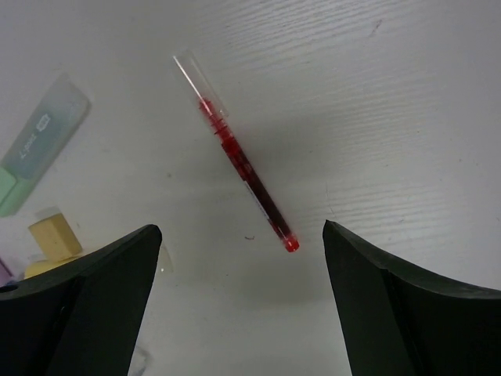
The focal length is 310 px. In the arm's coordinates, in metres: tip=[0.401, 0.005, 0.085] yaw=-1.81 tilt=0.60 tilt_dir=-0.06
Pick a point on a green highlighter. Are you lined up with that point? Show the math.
Green highlighter: pixel (35, 144)
Going straight down, the gripper lands at: (256, 192)
Gap right in the image ≈ -0.149 m
Gap up in the image ≈ 0.034 m
Image right, in the arm's axes = (cos(yaw), sin(yaw)) = (cos(-1.81), sin(-1.81)) = (-0.237, -0.972)
Image up, in the arm's axes = (-sin(yaw), cos(yaw)) = (0.972, -0.237)
Move = gap right × image right + gap up × image up = -0.149 × (-0.237, -0.972) + 0.034 × (0.972, -0.237) = (0.068, 0.137) m
Target = tip + move = (0.401, 0.005) + (0.068, 0.137) = (0.469, 0.142) m
Length of the move = √(0.068² + 0.137²) = 0.153 m
Lined up (within 0.02 m)? 0.153 ≥ 0.02, so no
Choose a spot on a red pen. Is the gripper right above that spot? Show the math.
Red pen: pixel (238, 168)
Going straight down, the gripper lands at: (256, 192)
Gap right in the image ≈ -0.012 m
Gap up in the image ≈ 0.017 m
Image right, in the arm's axes = (cos(yaw), sin(yaw)) = (cos(-1.81), sin(-1.81)) = (-0.237, -0.972)
Image up, in the arm's axes = (-sin(yaw), cos(yaw)) = (0.972, -0.237)
Move = gap right × image right + gap up × image up = -0.012 × (-0.237, -0.972) + 0.017 × (0.972, -0.237) = (0.019, 0.008) m
Target = tip + move = (0.401, 0.005) + (0.019, 0.008) = (0.420, 0.013) m
Length of the move = √(0.019² + 0.008²) = 0.021 m
Lined up (within 0.02 m)? 0.021 ≥ 0.02, so no
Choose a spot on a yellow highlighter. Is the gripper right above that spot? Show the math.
Yellow highlighter: pixel (52, 235)
Going straight down, the gripper lands at: (256, 192)
Gap right in the image ≈ -0.151 m
Gap up in the image ≈ -0.033 m
Image right, in the arm's axes = (cos(yaw), sin(yaw)) = (cos(-1.81), sin(-1.81)) = (-0.237, -0.972)
Image up, in the arm's axes = (-sin(yaw), cos(yaw)) = (0.972, -0.237)
Move = gap right × image right + gap up × image up = -0.151 × (-0.237, -0.972) + (-0.033) × (0.972, -0.237) = (0.004, 0.155) m
Target = tip + move = (0.401, 0.005) + (0.004, 0.155) = (0.405, 0.160) m
Length of the move = √(0.004² + 0.155²) = 0.155 m
Lined up (within 0.02 m)? 0.155 ≥ 0.02, so no
